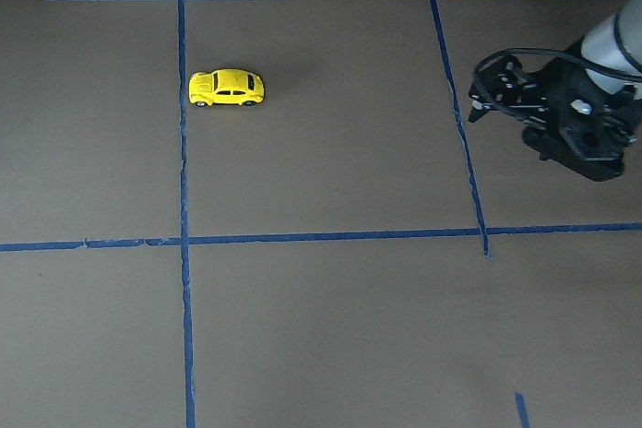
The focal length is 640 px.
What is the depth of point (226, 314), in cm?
80.1
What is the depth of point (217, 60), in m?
0.949
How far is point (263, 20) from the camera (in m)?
0.980
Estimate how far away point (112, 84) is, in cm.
92.0
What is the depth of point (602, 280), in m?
0.839
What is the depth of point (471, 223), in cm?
86.2
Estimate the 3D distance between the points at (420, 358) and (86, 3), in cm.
69.3
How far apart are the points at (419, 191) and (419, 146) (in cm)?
7.0
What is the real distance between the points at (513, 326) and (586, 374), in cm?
9.8
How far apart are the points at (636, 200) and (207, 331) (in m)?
0.622
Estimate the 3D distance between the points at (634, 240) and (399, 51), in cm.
41.2
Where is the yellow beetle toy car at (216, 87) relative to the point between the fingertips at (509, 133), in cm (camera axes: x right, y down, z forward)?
-33.9, -7.3, 16.8
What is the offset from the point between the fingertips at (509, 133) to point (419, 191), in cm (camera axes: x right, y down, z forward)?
-5.8, 7.3, 15.0
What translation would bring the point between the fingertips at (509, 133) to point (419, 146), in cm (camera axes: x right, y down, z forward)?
-5.0, 1.0, 17.9
